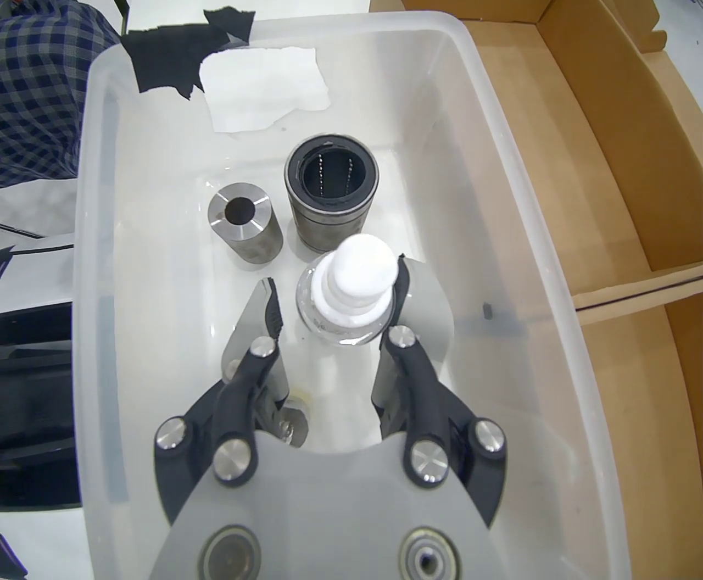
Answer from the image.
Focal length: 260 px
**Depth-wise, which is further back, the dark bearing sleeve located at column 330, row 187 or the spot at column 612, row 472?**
That's the dark bearing sleeve located at column 330, row 187.

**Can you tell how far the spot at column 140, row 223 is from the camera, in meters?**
Roughly 0.149 m.

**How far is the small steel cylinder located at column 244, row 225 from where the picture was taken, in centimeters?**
15.3 cm from the camera.

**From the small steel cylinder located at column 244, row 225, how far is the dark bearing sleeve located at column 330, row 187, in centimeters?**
~5.8 cm

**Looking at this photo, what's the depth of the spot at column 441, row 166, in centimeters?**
I'd say 17.1 cm.

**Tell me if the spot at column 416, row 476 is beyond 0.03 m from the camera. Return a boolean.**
True

